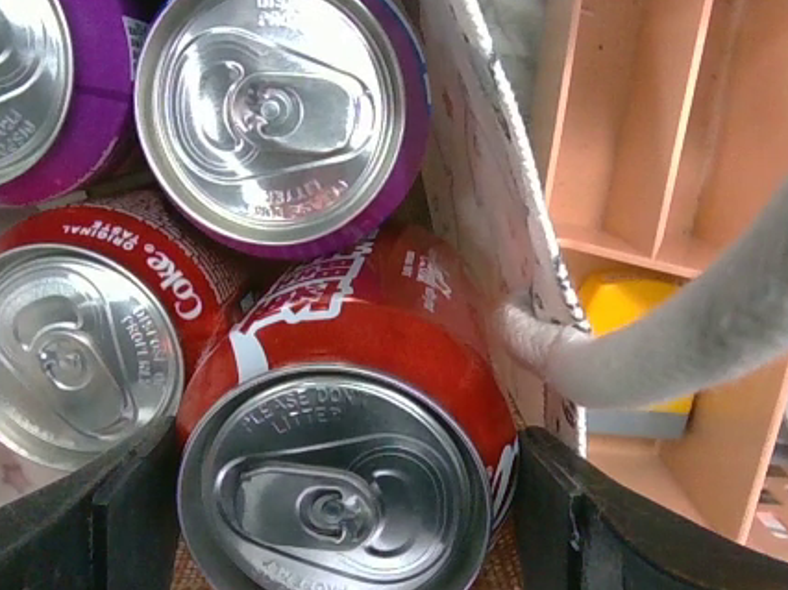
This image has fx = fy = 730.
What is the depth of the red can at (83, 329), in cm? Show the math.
Actual size ≈ 6.4 cm
Edge pixels: (7, 442), (165, 208)
Apparent size = √((165 − 7)² + (442 − 208)²) = 282 px
Distance = focal length × actual size ÷ apparent size = 730 × 6.4 ÷ 282 = 16.6 cm
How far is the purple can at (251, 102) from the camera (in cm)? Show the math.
Actual size ≈ 5.9 cm
Edge pixels: (137, 102), (428, 102)
Apparent size = 428 − 137 = 291 px
Distance = focal length × actual size ÷ apparent size = 730 × 5.9 ÷ 291 = 14.8 cm
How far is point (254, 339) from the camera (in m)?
0.126
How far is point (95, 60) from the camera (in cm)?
14.6
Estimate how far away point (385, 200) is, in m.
0.154
